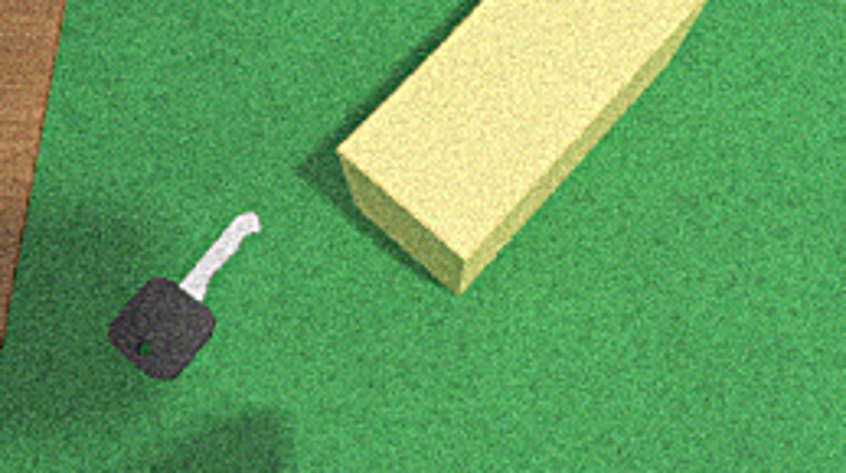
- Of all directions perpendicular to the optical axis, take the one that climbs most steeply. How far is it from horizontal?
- 14°.
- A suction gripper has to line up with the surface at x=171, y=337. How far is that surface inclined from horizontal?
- 0°.
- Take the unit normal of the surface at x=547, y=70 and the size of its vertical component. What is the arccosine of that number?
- 0°.
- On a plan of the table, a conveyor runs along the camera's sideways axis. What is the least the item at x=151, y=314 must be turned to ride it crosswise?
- 39°.
